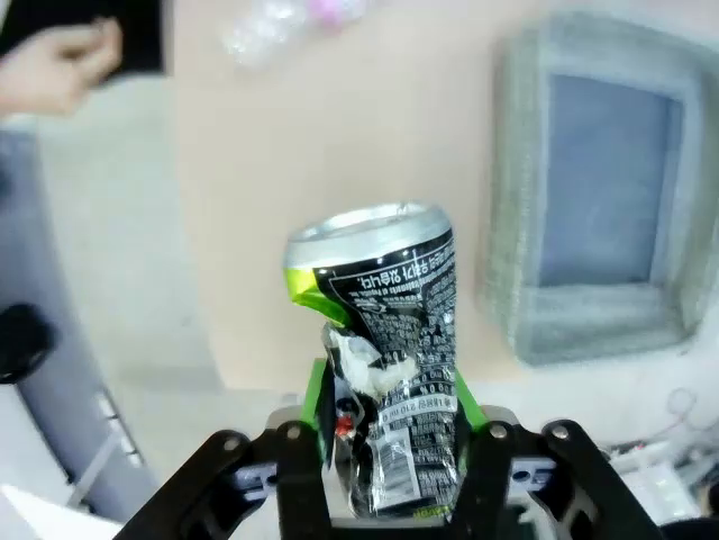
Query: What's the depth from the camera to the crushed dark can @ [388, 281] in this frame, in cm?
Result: 11 cm.
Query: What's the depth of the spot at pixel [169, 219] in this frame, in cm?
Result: 123 cm.
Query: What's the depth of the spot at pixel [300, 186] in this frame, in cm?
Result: 34 cm.
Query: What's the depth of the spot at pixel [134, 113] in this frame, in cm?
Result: 108 cm.
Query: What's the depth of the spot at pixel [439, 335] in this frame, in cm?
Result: 12 cm.
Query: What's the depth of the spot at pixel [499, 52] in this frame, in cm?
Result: 28 cm.
